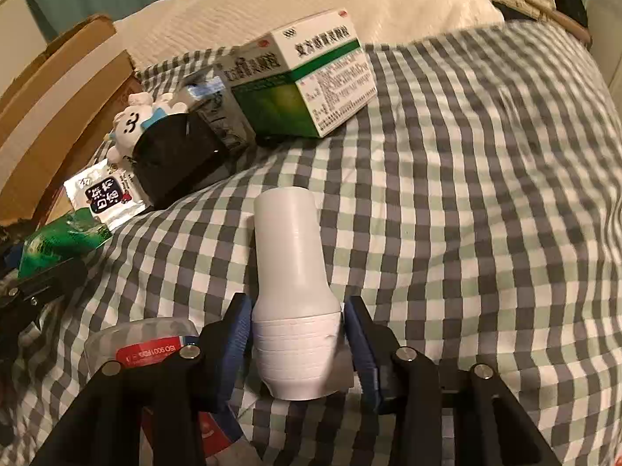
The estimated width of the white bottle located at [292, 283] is 1.4 inches.
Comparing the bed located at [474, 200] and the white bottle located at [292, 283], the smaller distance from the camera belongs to the white bottle.
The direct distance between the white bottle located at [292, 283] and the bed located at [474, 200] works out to 4.7 inches.
